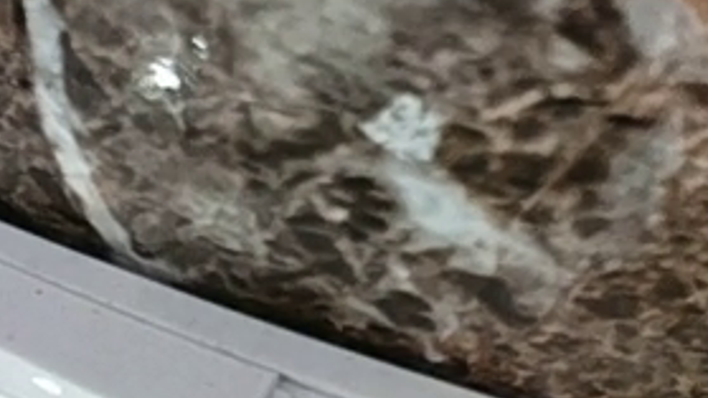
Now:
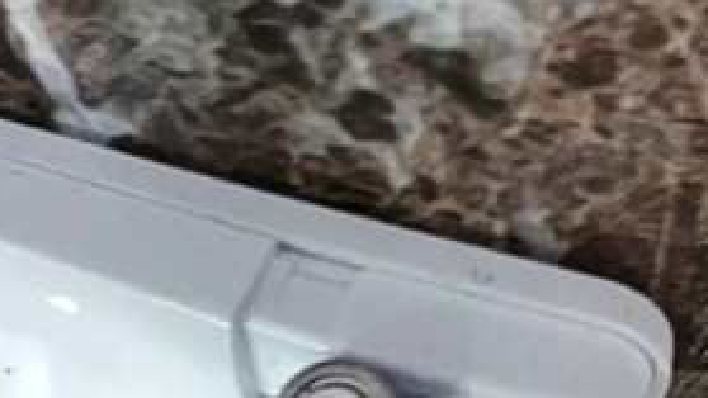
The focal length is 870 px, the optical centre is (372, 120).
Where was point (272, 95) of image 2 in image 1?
[318, 281]
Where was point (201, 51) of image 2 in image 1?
[251, 239]
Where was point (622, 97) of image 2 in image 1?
[643, 329]
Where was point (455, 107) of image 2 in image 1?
[488, 316]
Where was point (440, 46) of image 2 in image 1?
[477, 273]
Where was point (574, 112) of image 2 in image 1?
[597, 333]
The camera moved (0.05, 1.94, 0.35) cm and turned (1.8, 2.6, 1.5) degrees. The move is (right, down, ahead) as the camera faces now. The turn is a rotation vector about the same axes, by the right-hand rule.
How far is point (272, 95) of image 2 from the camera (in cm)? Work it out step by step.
In image 1: (318, 281)
Lens distortion: small
Without the rotation = (318, 281) rotated by (-1.8, -2.6, -1.5) degrees = (282, 312)
Disparity in y = 312 − 95 = 217 px
Pixels from centre = 312 − 120 = 192 px
Depth = (focal length × move down − pixels from centre × move ahead) ÷ disparity = (870 × 1.94 − 192 × 0.35) ÷ 217 = (1687.8 − 67.2) ÷ 217 = 1620.6 ÷ 217 = 7.5 cm
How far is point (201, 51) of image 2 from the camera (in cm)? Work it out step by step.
In image 1: (251, 239)
Lens distortion: small
Without the rotation = (251, 239) rotated by (-1.8, -2.6, -1.5) degrees = (213, 272)
Disparity in y = 272 − 51 = 221 px
Pixels from centre = 272 − 120 = 152 px
Depth = (focal length × move down − pixels from centre × move ahead) ÷ disparity = (870 × 1.94 − 152 × 0.35) ÷ 221 = (1687.8 − 53.2) ÷ 221 = 1634.6 ÷ 221 = 7.4 cm
